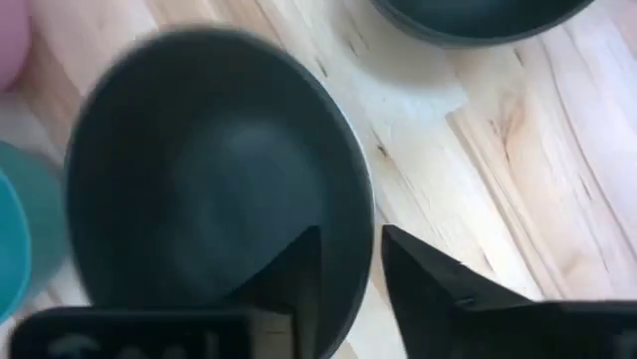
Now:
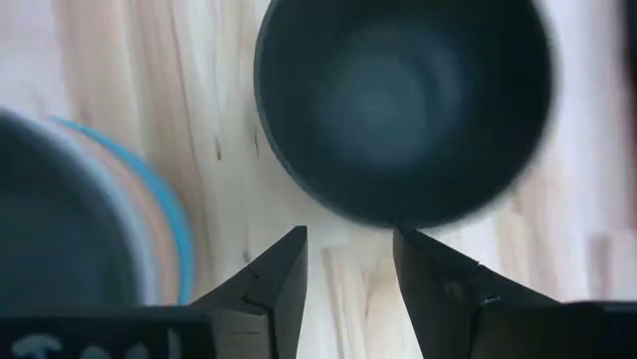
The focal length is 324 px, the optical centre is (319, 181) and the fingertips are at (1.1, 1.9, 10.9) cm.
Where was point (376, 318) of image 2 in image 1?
[517, 156]
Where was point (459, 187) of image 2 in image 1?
out of view
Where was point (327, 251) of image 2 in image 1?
[451, 115]
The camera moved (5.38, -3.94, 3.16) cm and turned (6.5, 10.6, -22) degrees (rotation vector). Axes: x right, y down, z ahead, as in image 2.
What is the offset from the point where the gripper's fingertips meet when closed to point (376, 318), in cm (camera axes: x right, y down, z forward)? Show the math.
In image 1: (517, 156)
Lens distortion: small
With the camera's turn undone = (517, 156) rotated by (-6.5, -10.6, 22) degrees = (434, 252)
Disparity in y = 252 - 318 = -66 px
Pixels from centre = 252 - 181 = 71 px
Depth = (focal length × move down - pixels from centre × move ahead) / disparity = (324 × (-3.94) - 71 × 3.16) / (-66) = (-1276.56 - 224.36) / (-66) = -1500.92 / (-66) = 22.7 cm
Right of the camera = (x - centre x) × depth / focal length = (376 - 319) × 22.7 / 324 = 4.0 cm
Down from the camera = (y - centre y) × depth / focal length = (318 - 181) × 22.7 / 324 = 9.6 cm
From the fingertips = (right, down, depth) - fingertips = (4.0, 9.6, 22.7) - (1.1, 1.9, 10.9) = (2.9, 7.7, 11.8) cm
Between the fingers? no
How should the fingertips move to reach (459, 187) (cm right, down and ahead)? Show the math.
In image 1: out of view, so can't triangulate
Depth by eye ≈ 17.8 cm
Right of the camera = (x - centre x) × depth / focal length = (459 - 319) × 17.8 / 324 = 7.7 cm
Down from the camera = (y - centre y) × depth / focal length = (187 - 181) × 17.8 / 324 = 0.3 cm
From the fingertips = (right, down, depth) - fingertips = (7.7, 0.3, 17.8) - (1.1, 1.9, 10.9) = (6.6, -1.6, 6.9) cm
Between the fingers? no
